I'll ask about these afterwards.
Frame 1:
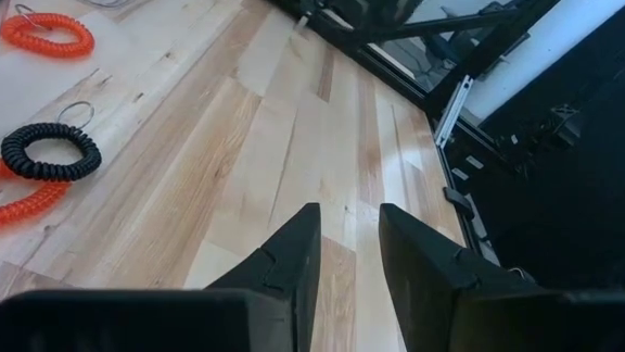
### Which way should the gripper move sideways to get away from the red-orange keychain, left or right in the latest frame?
right

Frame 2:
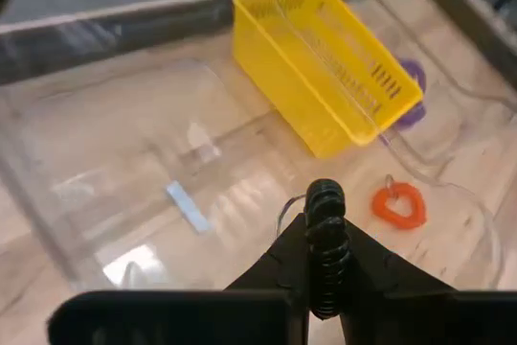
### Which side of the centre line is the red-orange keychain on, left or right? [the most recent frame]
right

